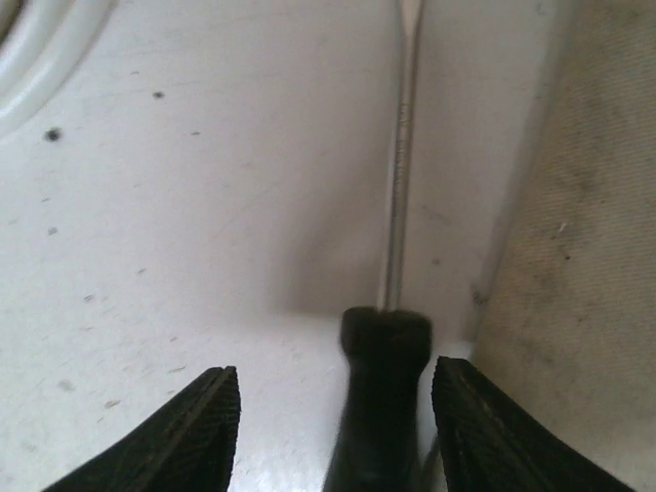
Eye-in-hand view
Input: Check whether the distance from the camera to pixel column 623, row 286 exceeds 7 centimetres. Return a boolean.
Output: true
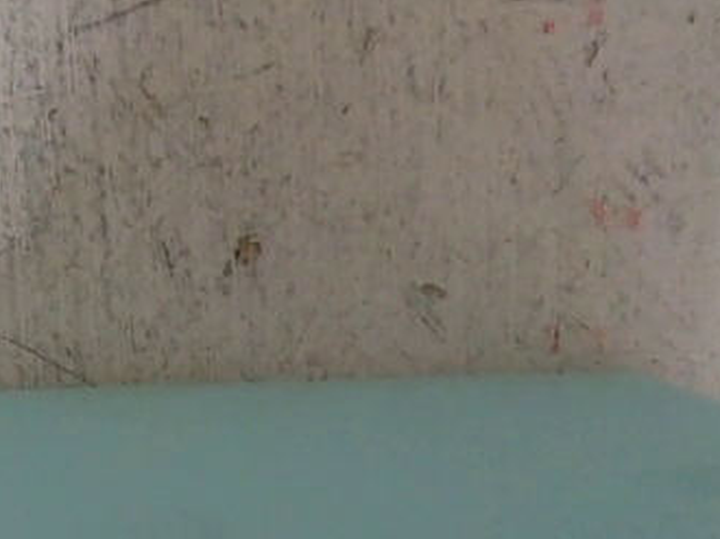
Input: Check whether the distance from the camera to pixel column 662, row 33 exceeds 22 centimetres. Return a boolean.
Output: false
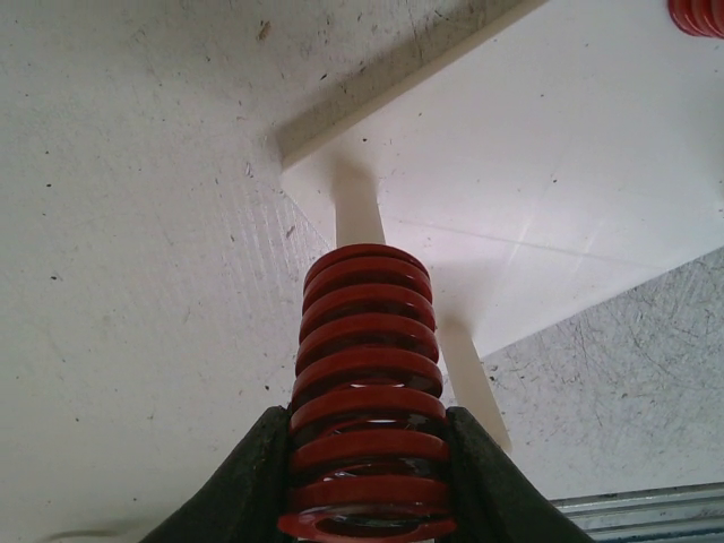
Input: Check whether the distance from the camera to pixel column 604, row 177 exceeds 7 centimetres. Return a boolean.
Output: true
